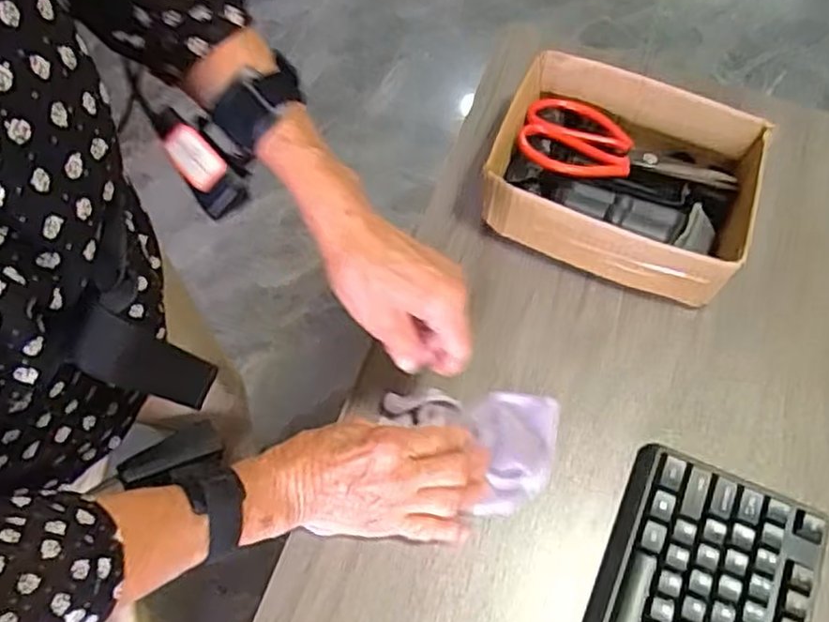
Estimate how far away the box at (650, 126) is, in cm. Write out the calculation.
Edges: (494, 137), (753, 233)
True span ~ 23.8 cm
Span in pixels = sqrt((753 - 494)**2 + (233 - 137)**2) = 276 px
Focal length ~ 730 px
Distance = focal length * true span / span in pixels = 730 * 23.8 / 276 = 62.9 cm
